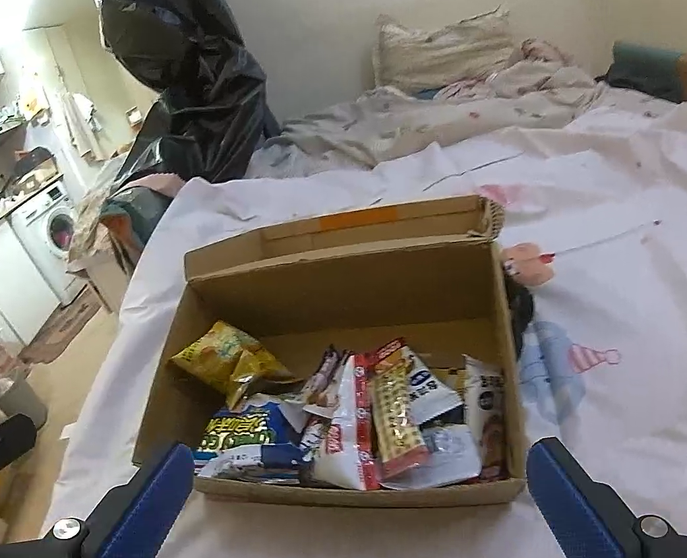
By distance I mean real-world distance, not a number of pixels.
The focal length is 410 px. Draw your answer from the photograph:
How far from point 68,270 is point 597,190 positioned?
121.1cm

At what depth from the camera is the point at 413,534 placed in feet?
0.804

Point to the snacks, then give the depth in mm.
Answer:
(363,416), 266 mm

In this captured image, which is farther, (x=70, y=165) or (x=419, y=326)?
(x=70, y=165)

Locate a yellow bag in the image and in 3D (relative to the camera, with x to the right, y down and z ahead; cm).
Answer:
(221, 353), at (-10.2, 6.1, 32.5)

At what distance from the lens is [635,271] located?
0.363 meters

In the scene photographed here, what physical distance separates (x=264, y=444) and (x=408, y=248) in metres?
0.185

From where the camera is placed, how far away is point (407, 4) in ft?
4.521

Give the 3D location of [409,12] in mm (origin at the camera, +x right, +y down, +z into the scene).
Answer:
(251, -1107, 1395)

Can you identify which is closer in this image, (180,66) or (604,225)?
(604,225)

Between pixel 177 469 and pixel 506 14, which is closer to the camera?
pixel 177 469

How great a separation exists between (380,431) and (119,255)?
0.708 m

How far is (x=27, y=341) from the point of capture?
6.725 ft

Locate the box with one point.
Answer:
(350, 350)

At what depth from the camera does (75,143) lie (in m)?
2.574

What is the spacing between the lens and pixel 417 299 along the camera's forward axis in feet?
1.174

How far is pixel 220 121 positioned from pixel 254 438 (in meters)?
0.809

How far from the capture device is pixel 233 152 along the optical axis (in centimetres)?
86.1

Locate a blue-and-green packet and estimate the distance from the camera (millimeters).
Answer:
(238, 433), 293 millimeters

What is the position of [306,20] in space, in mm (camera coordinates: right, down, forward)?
(-161, -1072, 1429)

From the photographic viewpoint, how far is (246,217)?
29.92 inches
